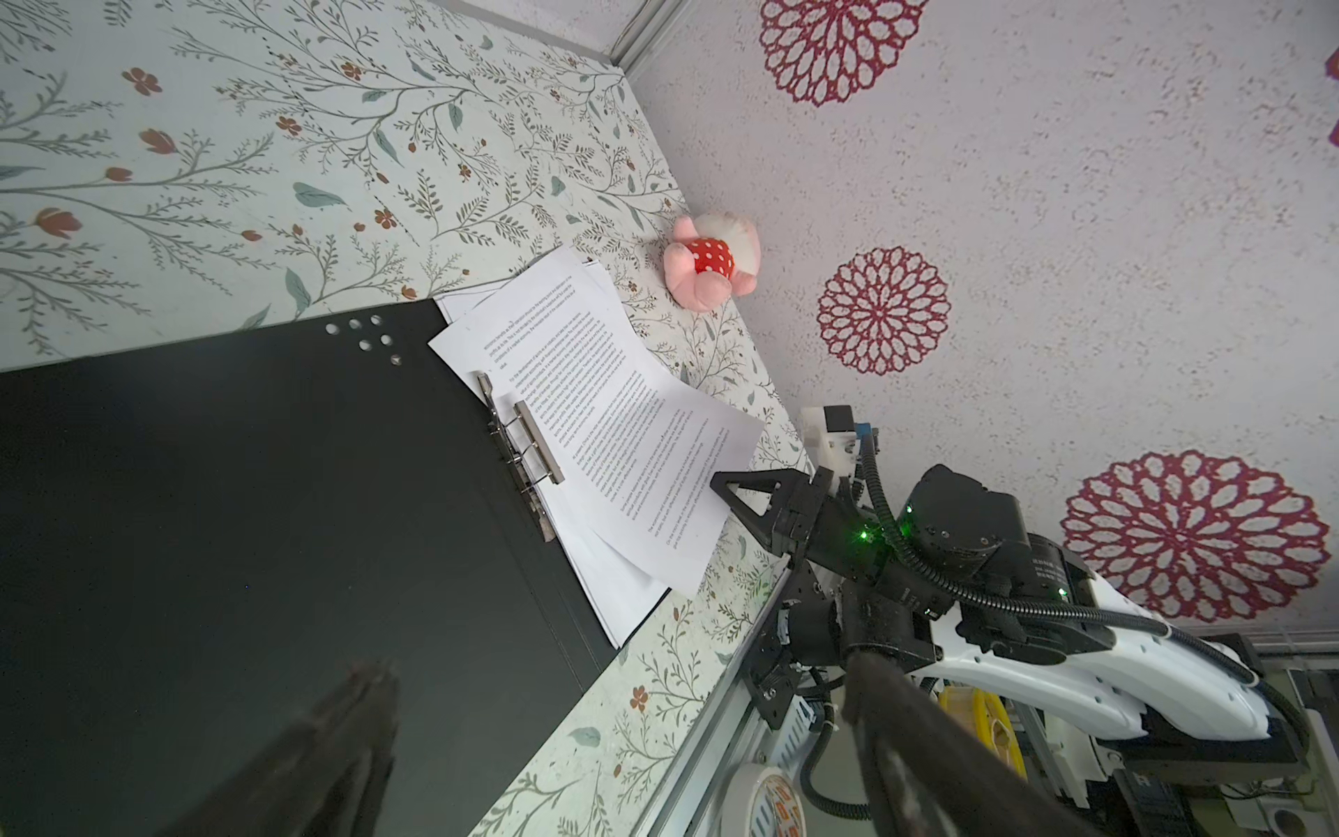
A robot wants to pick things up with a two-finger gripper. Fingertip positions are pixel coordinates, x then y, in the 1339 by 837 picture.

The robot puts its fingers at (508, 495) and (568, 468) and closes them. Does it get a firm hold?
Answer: Yes

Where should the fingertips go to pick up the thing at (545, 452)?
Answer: [[485, 466], [553, 437]]

